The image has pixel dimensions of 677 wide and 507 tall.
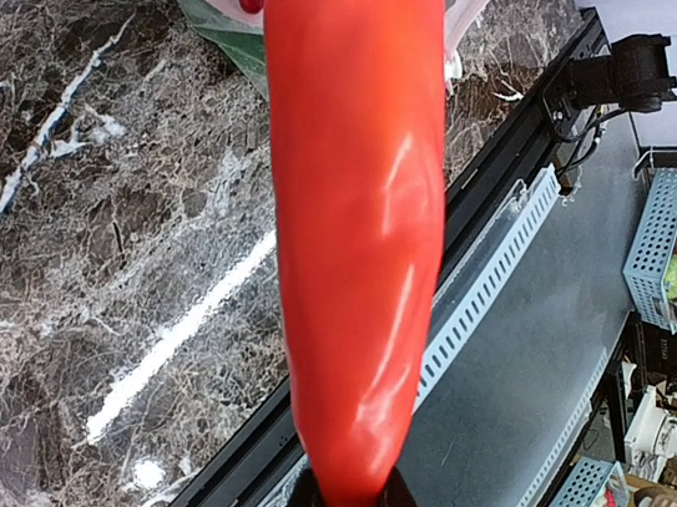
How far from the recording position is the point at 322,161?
0.07 metres

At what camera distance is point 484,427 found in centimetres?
42.3

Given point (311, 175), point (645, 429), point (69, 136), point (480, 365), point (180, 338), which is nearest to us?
point (311, 175)

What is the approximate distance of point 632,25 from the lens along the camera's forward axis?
0.51 metres

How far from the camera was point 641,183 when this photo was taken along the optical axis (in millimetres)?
661

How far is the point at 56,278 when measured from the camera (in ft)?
0.65

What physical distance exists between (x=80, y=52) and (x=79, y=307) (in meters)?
0.14

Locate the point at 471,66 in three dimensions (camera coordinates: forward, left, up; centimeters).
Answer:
(36.2, -12.5, 17.5)

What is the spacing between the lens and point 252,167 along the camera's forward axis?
0.845ft

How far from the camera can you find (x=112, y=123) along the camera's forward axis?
0.680 ft

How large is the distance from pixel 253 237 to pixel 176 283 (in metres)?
0.06

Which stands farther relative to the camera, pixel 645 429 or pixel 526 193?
pixel 645 429

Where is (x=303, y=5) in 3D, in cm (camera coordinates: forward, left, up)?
(7.1, 0.7, 4.7)

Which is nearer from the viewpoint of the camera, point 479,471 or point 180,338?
point 180,338

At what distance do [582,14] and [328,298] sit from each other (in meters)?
0.72

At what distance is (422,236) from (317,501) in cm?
5.5

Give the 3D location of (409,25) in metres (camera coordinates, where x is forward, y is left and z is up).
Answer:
(0.070, -0.013, 0.042)

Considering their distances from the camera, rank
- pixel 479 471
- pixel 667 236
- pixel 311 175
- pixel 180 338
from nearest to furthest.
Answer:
pixel 311 175, pixel 180 338, pixel 479 471, pixel 667 236

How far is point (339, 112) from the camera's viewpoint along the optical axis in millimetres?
71

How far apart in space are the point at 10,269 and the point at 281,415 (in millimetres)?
200

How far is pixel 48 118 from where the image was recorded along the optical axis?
0.19 metres

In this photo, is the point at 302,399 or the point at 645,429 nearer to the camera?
the point at 302,399

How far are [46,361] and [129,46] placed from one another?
0.605ft
